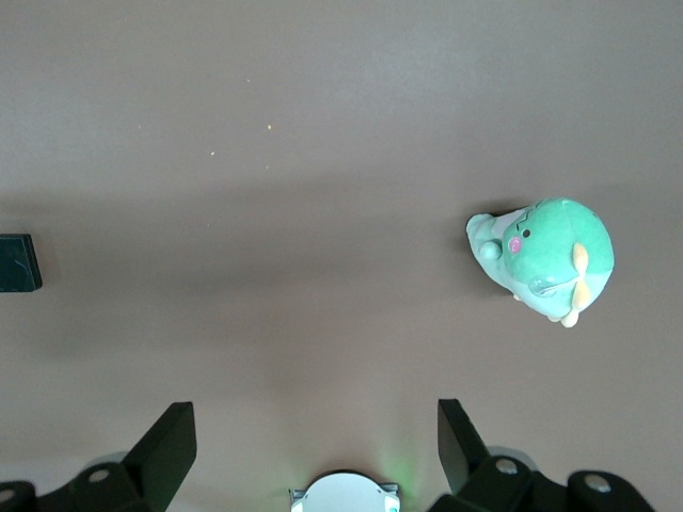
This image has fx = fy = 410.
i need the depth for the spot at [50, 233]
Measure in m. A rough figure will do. That's 0.57 meters.
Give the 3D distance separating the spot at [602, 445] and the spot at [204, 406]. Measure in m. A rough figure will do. approx 0.65 meters
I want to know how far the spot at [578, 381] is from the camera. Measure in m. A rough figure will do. 0.63 meters from the camera.
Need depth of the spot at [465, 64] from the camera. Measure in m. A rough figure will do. About 0.49 meters from the camera.
